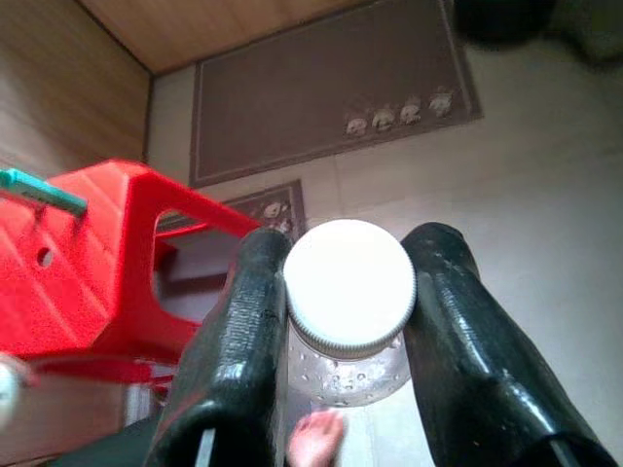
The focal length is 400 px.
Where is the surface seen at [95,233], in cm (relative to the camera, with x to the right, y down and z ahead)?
(-29.0, 0.3, 52.9)

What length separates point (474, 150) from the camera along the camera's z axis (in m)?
0.86

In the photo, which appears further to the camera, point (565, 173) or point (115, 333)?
point (565, 173)

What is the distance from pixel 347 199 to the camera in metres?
0.90

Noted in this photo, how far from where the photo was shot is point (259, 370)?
5.6cm

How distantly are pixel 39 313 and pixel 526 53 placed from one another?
3.474ft

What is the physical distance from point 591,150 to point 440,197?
0.34 metres

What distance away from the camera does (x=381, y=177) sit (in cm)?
89.0

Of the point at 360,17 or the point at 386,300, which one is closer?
the point at 386,300

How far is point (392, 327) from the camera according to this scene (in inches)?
2.92

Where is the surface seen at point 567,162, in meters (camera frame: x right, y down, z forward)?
(0.552, -0.149, 0.842)

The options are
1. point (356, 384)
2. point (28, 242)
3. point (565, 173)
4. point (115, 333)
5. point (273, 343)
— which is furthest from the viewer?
point (565, 173)

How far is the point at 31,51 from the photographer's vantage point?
0.91 meters

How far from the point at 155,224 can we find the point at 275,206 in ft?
1.34

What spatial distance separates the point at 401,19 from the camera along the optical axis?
39.76 inches

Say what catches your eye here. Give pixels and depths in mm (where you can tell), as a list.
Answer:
- clear plastic water bottle (348, 291)
- red stool (88, 252): 522 mm
- brown mat (331, 106): 991 mm

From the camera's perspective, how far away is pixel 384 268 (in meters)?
0.08

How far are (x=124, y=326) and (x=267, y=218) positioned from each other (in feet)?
1.64
